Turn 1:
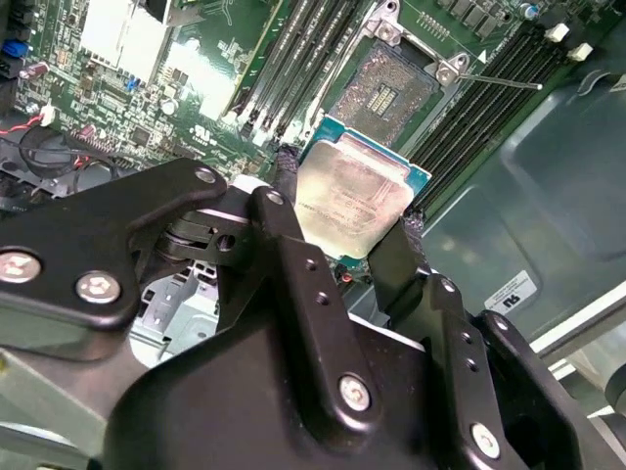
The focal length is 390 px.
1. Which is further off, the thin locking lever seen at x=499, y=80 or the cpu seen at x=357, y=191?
the thin locking lever
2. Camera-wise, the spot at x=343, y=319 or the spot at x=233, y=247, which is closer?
the spot at x=343, y=319
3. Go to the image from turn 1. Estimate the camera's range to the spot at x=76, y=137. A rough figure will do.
approx. 28 cm
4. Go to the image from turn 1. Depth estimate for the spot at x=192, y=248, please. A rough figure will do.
approx. 10 cm
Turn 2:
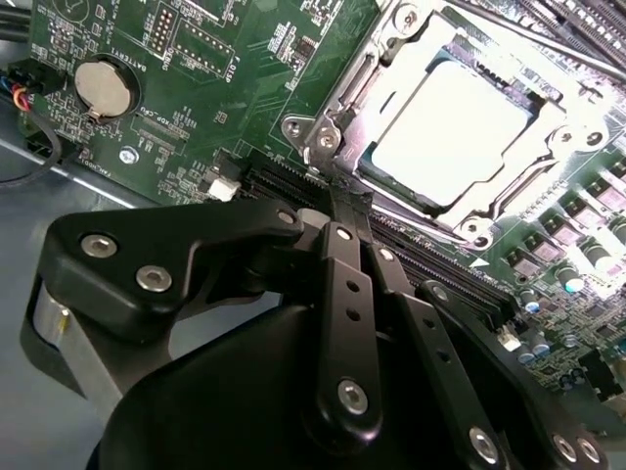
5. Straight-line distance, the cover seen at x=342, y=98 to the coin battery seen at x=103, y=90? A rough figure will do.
approx. 9 cm
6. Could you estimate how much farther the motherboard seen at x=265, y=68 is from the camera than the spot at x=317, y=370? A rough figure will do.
approx. 7 cm
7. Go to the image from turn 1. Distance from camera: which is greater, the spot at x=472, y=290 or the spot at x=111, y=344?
the spot at x=472, y=290
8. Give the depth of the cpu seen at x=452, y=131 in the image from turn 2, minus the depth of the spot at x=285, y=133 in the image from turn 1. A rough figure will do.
-14 cm
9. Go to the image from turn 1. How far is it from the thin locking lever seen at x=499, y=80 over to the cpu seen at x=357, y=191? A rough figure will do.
approx. 17 cm
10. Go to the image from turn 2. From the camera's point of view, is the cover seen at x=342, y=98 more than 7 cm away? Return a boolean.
true
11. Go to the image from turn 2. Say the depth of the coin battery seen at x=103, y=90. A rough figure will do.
approx. 14 cm
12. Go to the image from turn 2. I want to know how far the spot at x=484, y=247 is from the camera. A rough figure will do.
approx. 17 cm
